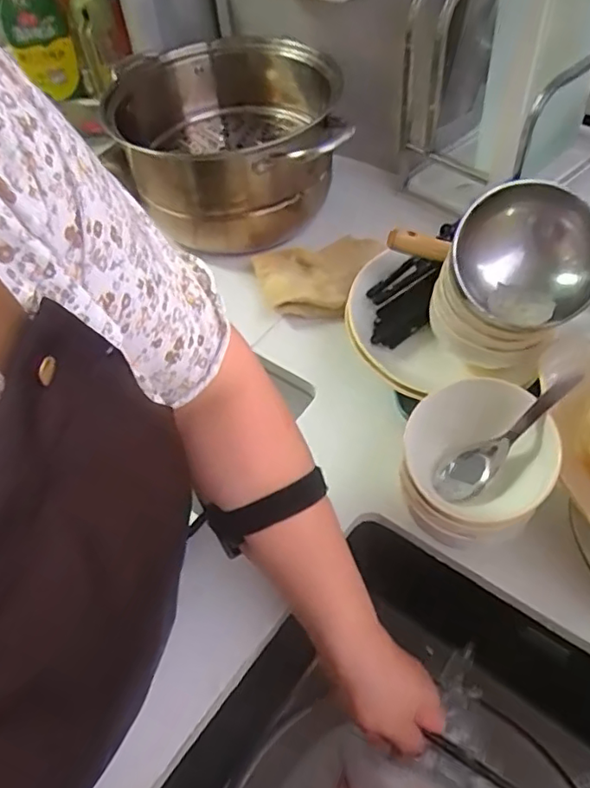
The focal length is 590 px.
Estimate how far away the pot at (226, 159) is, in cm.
73.2
